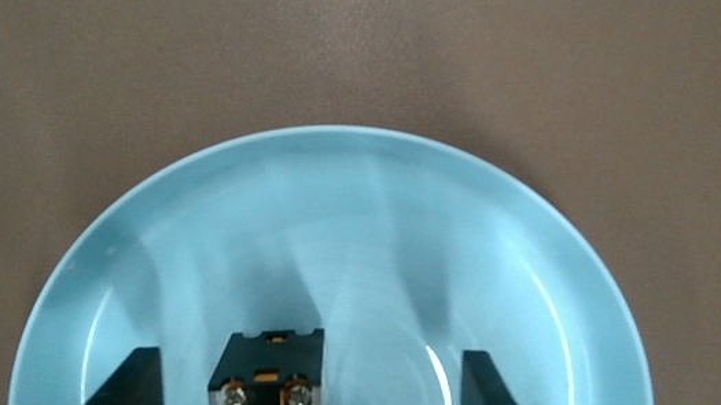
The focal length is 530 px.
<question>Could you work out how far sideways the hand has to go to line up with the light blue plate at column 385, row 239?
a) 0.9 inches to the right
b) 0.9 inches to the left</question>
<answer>a</answer>
